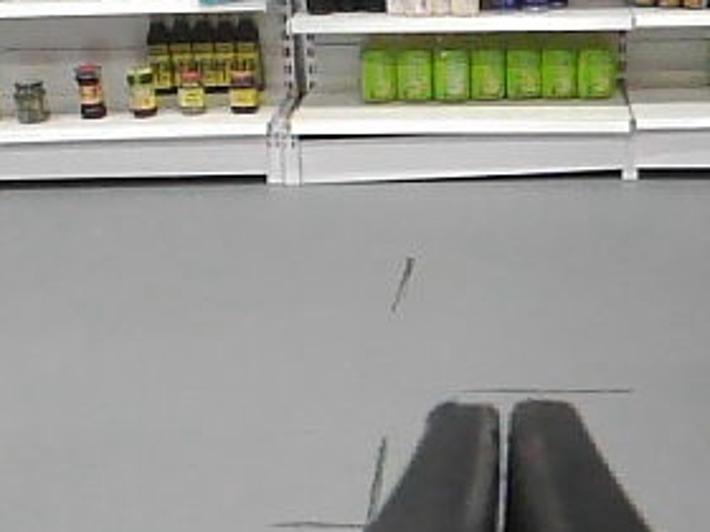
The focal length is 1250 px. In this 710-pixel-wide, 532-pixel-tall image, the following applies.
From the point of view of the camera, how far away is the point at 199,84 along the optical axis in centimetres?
337.2

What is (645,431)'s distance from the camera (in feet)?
6.58

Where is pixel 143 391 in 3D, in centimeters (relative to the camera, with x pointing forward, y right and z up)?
(224.5, -36.1, -21.4)

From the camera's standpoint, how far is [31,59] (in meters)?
3.65

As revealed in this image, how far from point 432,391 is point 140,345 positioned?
23.01 inches

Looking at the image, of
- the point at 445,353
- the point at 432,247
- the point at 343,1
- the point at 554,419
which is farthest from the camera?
the point at 343,1

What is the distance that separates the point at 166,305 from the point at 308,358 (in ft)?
1.31

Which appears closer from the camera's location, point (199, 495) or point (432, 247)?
point (199, 495)

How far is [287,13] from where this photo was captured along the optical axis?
344.7 centimetres

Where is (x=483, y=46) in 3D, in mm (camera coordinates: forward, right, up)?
(3312, 337, 587)

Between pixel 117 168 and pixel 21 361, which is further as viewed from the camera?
pixel 117 168

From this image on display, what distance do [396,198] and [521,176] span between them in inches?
13.92

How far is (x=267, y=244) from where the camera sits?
9.446ft

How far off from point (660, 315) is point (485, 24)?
41.62 inches

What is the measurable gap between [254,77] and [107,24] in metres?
0.49

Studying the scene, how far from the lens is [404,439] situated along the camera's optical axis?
6.667 feet

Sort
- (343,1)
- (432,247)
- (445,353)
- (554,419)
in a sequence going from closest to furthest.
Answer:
(554,419) < (445,353) < (432,247) < (343,1)

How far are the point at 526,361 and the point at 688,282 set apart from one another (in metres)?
0.49

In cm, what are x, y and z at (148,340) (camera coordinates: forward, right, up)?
(244.3, -38.6, -13.8)

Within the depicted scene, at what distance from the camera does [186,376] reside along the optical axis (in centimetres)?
229.8

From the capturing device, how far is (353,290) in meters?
2.61

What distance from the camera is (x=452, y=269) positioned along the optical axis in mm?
2680

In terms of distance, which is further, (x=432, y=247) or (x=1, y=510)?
(x=432, y=247)
